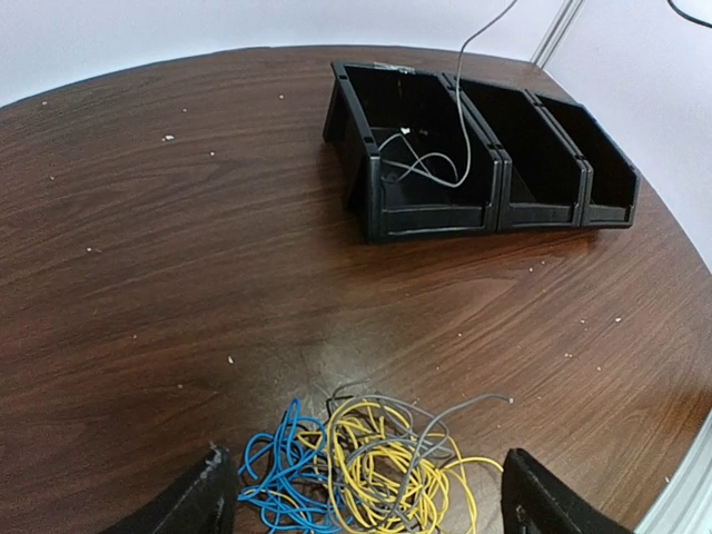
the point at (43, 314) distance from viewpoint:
0.21 metres.
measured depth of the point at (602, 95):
0.61 metres.
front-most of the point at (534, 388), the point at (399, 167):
The point at (534, 388).
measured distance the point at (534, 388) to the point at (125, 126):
0.47 metres.
